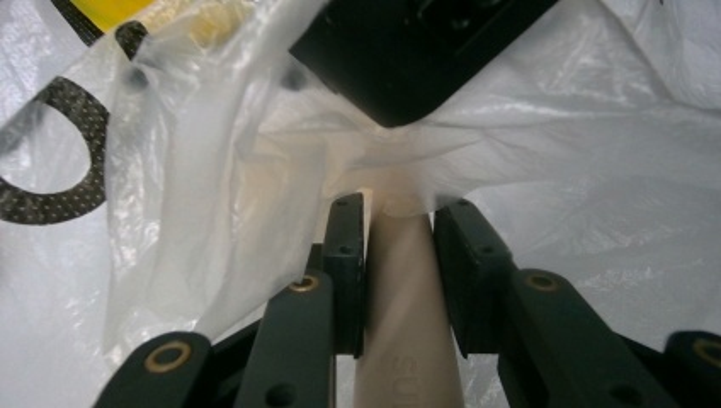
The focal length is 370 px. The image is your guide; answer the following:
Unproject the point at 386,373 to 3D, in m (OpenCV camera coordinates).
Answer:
(0.005, 0.030, 0.065)

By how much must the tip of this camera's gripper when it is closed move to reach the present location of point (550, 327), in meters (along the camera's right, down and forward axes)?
(0.020, 0.012, -0.056)

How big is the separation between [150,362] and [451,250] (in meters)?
0.063

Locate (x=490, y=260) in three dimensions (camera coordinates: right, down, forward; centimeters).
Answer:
(2.5, 1.1, 7.2)

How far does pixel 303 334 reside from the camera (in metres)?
0.057

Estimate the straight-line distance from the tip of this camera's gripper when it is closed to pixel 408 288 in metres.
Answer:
0.035

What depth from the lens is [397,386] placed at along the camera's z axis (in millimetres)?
63

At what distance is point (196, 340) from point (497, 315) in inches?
2.20

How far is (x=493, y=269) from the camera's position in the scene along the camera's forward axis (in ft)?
0.234

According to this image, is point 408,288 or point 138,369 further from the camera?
point 408,288

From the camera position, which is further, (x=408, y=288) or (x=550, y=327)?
(x=408, y=288)

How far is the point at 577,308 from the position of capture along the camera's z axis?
0.062 meters

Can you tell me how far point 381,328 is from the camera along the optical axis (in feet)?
0.238

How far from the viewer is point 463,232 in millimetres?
83

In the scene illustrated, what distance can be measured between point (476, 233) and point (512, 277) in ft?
0.049

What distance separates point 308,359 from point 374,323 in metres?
0.024

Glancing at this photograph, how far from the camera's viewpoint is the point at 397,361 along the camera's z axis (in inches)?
2.62

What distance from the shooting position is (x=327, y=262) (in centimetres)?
7.3

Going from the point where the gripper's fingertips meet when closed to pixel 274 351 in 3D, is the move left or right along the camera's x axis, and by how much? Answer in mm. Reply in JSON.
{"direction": "left", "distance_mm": 22}

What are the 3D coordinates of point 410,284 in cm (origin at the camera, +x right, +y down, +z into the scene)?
(1.1, 1.8, 8.1)

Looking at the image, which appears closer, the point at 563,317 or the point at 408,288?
the point at 563,317

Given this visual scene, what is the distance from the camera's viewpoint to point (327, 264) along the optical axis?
73mm

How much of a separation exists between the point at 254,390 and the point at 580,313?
5.2cm

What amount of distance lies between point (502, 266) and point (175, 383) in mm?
59
